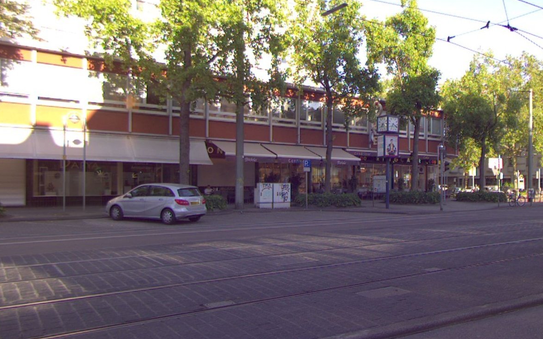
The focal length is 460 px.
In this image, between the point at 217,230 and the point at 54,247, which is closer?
the point at 54,247

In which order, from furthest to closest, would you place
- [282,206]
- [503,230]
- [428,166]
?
[428,166]
[282,206]
[503,230]

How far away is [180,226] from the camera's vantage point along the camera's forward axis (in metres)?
16.2

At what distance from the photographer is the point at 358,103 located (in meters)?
29.3

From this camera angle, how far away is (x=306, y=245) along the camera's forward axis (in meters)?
9.74

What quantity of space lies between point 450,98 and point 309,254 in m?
32.7

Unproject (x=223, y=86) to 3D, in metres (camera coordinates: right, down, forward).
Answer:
(-2.37, -4.09, 24.18)

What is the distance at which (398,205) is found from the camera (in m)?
26.4

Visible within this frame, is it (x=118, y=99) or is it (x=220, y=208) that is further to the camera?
(x=118, y=99)

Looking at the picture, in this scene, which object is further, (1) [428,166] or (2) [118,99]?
(1) [428,166]

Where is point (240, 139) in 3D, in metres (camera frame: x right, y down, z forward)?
(-1.64, -1.63, 25.92)

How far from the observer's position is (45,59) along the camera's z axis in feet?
81.9

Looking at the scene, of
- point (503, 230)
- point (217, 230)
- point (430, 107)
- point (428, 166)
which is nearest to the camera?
point (503, 230)

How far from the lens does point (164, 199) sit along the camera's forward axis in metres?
18.7

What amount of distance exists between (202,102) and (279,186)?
716cm

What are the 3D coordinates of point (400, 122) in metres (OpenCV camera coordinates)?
(9.23, -3.24, 31.78)

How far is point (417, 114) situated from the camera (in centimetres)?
3272

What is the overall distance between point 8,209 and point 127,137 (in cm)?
676

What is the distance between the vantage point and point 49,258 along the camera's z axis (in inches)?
340

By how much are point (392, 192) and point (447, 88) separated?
1365 centimetres

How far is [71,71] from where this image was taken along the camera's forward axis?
2572 centimetres

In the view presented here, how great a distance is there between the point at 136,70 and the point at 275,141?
38.3 feet

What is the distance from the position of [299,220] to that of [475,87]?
28213mm
